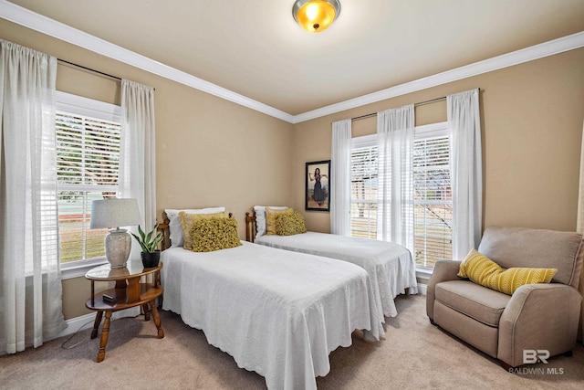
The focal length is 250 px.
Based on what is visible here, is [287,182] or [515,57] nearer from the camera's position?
[515,57]

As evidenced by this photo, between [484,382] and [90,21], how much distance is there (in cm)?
427

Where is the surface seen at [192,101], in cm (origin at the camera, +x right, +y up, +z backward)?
(-132, 124, -332)

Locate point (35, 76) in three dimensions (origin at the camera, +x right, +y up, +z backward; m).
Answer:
(-2.20, 1.02, -2.13)

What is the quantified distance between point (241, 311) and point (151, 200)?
5.78ft

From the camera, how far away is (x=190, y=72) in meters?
3.14

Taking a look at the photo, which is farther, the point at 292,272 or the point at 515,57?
the point at 515,57

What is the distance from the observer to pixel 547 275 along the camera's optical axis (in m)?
1.98

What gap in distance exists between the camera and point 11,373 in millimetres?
1817

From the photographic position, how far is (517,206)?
8.87 feet

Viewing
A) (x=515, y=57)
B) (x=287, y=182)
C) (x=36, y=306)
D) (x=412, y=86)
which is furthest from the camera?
(x=287, y=182)

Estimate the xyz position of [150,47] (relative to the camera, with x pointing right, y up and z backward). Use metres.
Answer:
(-1.49, 1.55, -2.63)

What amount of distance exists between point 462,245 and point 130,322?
12.3 feet

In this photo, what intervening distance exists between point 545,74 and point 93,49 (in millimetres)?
4600

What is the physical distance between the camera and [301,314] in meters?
1.50

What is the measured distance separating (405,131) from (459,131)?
63cm

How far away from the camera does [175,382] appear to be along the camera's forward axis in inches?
68.4

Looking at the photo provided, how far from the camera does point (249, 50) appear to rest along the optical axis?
105 inches

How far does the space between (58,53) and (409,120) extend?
394cm

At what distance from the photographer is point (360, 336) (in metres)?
2.31

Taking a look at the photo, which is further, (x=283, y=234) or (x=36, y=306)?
(x=283, y=234)

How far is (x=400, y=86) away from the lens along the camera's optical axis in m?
3.46

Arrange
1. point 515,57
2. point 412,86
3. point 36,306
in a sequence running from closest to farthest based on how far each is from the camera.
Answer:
point 36,306 < point 515,57 < point 412,86
